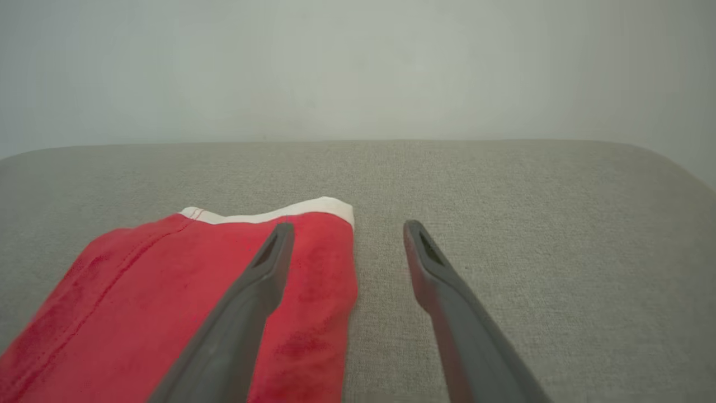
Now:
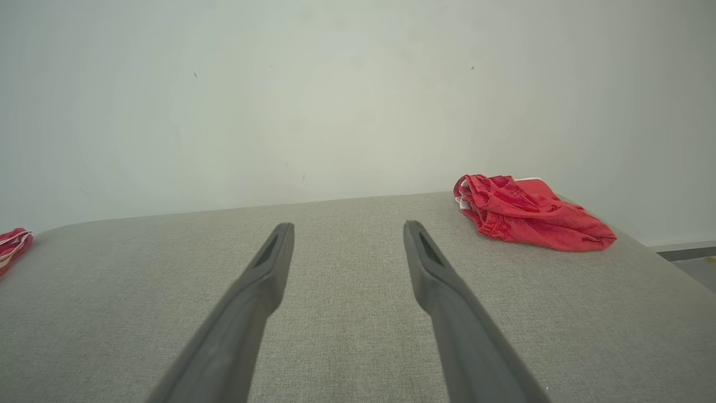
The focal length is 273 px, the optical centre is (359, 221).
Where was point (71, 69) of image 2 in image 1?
out of view
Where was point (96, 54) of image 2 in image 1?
out of view
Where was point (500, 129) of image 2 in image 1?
[607, 47]
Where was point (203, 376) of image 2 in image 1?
on the gripper
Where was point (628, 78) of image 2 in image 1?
out of view
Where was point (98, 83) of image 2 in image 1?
out of view
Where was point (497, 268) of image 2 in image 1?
[618, 318]
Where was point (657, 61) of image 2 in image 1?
out of view
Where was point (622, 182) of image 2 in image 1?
out of view
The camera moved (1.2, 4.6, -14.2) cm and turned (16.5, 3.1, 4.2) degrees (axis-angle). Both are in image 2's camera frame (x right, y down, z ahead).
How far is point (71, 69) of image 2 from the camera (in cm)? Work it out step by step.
In image 1: out of view, so can't triangulate
Estimated depth ≈ 56.0 cm
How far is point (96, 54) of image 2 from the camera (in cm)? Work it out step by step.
In image 1: out of view, so can't triangulate
Estimated depth ≈ 54.7 cm
